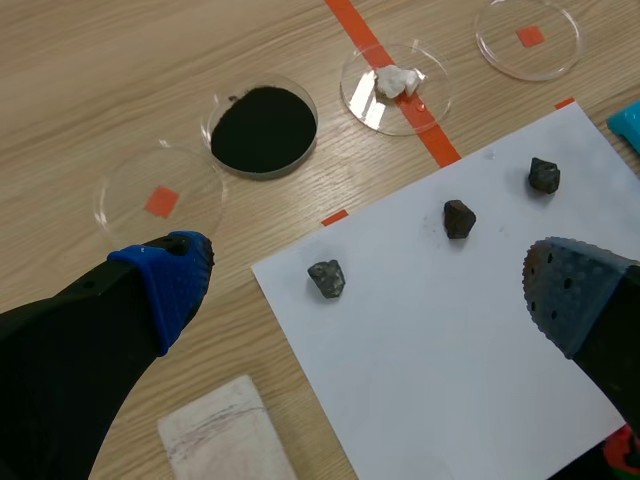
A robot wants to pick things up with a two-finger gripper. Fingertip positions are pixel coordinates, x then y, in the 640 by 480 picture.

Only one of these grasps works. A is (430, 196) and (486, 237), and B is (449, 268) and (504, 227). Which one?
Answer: A

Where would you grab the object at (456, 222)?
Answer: [[431, 232], [478, 210]]

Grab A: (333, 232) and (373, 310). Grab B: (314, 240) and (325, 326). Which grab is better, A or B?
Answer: B

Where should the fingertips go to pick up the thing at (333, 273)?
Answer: [[290, 276], [359, 288]]

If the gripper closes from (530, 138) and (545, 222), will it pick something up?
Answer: Yes

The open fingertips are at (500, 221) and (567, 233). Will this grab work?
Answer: No

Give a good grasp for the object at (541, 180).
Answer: [[512, 177], [565, 180]]

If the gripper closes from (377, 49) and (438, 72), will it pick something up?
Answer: No

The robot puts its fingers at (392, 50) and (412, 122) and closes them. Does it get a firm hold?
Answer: Yes

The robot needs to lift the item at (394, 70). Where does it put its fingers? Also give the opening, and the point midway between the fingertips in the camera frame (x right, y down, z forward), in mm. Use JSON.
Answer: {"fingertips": [[395, 63], [403, 111]], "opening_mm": 47, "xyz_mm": [61, -130, 317]}

